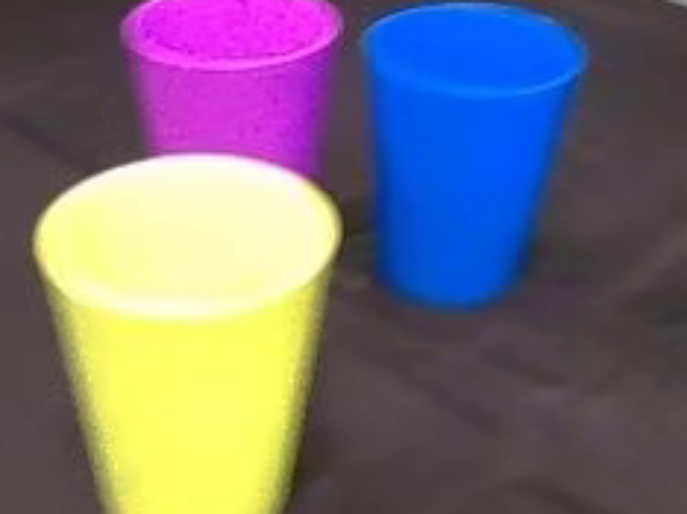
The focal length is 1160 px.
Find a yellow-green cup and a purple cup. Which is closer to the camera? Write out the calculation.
Yellow-green cup: at (189, 350), depth ≈ 23.6 cm
Purple cup: at (230, 77), depth ≈ 33.1 cm
Compare the depths: 23.6 < 33.1
Closer to the camera: yellow-green cup
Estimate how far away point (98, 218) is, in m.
0.263
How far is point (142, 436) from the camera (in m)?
0.255
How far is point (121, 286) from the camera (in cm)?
26.7
